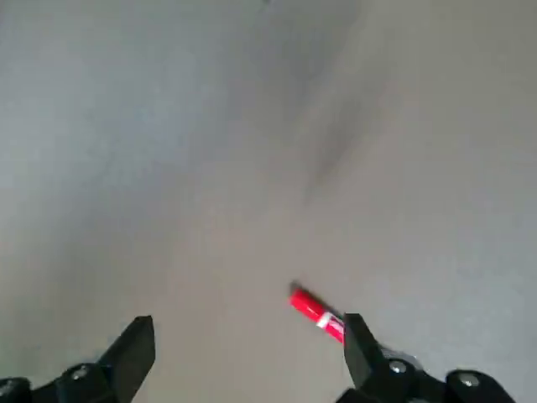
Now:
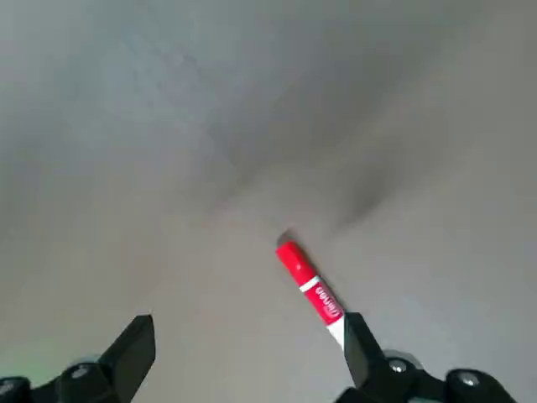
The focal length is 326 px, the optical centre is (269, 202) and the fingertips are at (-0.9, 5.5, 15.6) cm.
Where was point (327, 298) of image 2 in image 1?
[341, 328]
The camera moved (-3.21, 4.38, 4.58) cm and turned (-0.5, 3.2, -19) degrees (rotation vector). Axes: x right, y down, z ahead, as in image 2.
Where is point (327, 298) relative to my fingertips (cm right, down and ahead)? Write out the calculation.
Same point in image 1: (341, 328)
Lens distortion: small
Without the rotation = (341, 328) rotated by (0.5, -3.2, 19) degrees = (278, 337)
Disparity in x = 278 - 327 = -49 px
Pixels from centre = 278 - 269 = 9 px
Depth = (focal length × move right - pixels from centre × move ahead) / disparity = (326 × (-3.21) - 9 × 4.58) / (-49) = (-1046.46 - 41.22) / (-49) = -1087.68 / (-49) = 22.2 cm
Right of the camera = (x - centre x) × depth / focal length = (327 - 269) × 22.2 / 326 = 3.9 cm
Down from the camera = (y - centre y) × depth / focal length = (298 - 202) × 22.2 / 326 = 6.5 cm
From the fingertips = (right, down, depth) - fingertips = (3.9, 6.5, 22.2) - (-0.9, 5.5, 15.6) = (4.8, 1.0, 6.6) cm
Is that point where the fingertips would close? no
